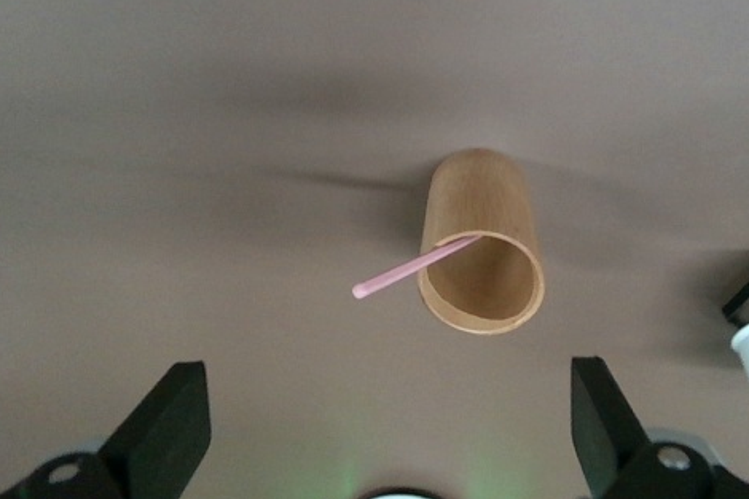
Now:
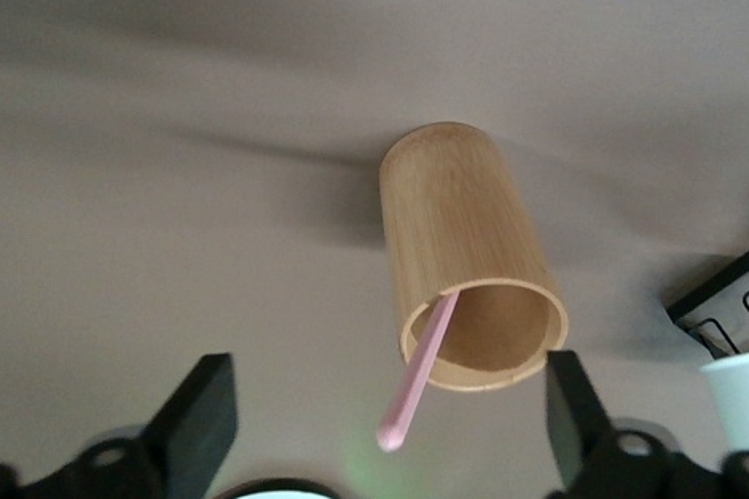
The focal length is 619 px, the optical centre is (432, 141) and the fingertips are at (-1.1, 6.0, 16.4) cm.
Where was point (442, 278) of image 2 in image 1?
[438, 236]
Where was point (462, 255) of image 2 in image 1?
[454, 222]
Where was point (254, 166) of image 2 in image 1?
[340, 196]
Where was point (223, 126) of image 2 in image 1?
[314, 168]
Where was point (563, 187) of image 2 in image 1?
[580, 194]
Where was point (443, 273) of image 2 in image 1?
[440, 233]
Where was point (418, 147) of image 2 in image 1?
[447, 165]
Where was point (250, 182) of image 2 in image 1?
[334, 207]
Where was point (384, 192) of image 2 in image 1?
[428, 202]
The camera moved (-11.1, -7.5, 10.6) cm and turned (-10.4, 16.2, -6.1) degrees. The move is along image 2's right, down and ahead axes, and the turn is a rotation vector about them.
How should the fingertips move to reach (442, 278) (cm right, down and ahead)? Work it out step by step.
In image 1: (438, 236)
Lens distortion: small
With the camera's turn undone = (438, 236) rotated by (10.4, -16.2, 6.1) degrees = (255, 114)
Disparity in x = 255 - 442 = -187 px
Pixels from centre = 255 - 432 = -177 px
Depth = (focal length · move right - pixels from centre · move ahead) / disparity = (619 · (-11.1) - (-177) · 10.6) / (-187) = (-6870.9 - (-1876.2)) / (-187) = -4994.7 / (-187) = 26.7 cm
Right of the camera = (x - centre x) · depth / focal length = (442 - 432) · 26.7 / 619 = 0.4 cm
Down from the camera = (y - centre y) · depth / focal length = (278 - 141) · 26.7 / 619 = 5.9 cm
From the fingertips = (right, down, depth) - fingertips = (0.4, 5.9, 26.7) - (-1.1, 6.0, 16.4) = (1.5, -0.1, 10.3) cm
Between the fingers? no
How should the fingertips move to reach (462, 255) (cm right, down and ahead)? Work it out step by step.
In image 1: (454, 222)
Lens distortion: small
With the camera's turn undone = (454, 222) rotated by (10.4, -16.2, 6.1) degrees = (273, 102)
Disparity in x = 273 - 462 = -189 px
Pixels from centre = 273 - 432 = -159 px
Depth = (focal length · move right - pixels from centre · move ahead) / disparity = (619 · (-11.1) - (-159) · 10.6) / (-189) = (-6870.9 - (-1685.4)) / (-189) = -5185.5 / (-189) = 27.4 cm
Right of the camera = (x - centre x) · depth / focal length = (462 - 432) · 27.4 / 619 = 1.3 cm
Down from the camera = (y - centre y) · depth / focal length = (255 - 141) · 27.4 / 619 = 5.0 cm
From the fingertips = (right, down, depth) - fingertips = (1.3, 5.0, 27.4) - (-1.1, 6.0, 16.4) = (2.4, -1.0, 11.0) cm
Between the fingers? no
